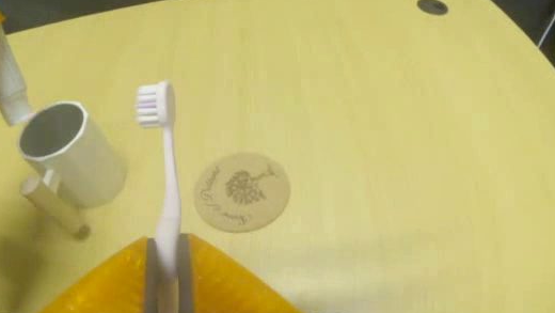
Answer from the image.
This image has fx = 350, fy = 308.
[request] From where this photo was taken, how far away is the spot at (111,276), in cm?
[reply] 10.5 cm.
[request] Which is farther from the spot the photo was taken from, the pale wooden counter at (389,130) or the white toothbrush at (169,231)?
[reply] The pale wooden counter.
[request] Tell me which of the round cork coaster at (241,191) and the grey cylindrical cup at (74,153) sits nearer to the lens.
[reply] The grey cylindrical cup.
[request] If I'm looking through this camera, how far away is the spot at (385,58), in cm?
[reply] 43.2 cm.
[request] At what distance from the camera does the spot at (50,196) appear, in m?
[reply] 0.216 m.
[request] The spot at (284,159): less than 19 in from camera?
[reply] Yes.
